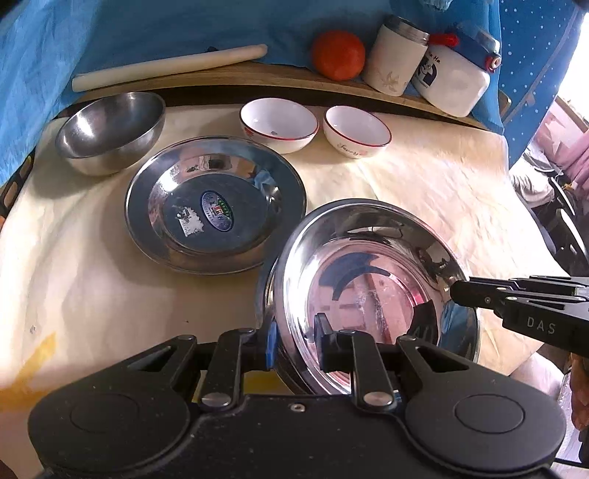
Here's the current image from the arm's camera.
Say how far the steel bowl near (111, 133) is from the white cup near (397, 60).
348 millimetres
How far do you reckon the shiny steel plate near (372, 280) is from the white jar near (455, 79)?
321 millimetres
Looking from the camera, how much further away is the white jar near (455, 79) than the steel bowl near (111, 133)?
49 millimetres
Which sits further from the lens, the white rolling pin near (169, 66) or the white cup near (397, 60)?
the white cup
Checking: how far is the tomato near (338, 54) from my camera right now?
261 millimetres
The white rolling pin near (169, 66) from the tomato near (338, 54), distance?
193 millimetres
Is it the shiny steel plate near (372, 280) or the wooden shelf near (258, 74) that's closer to the camera?
the shiny steel plate
Could you check if point (448, 361) is closer to the camera than 120 millimetres?
yes
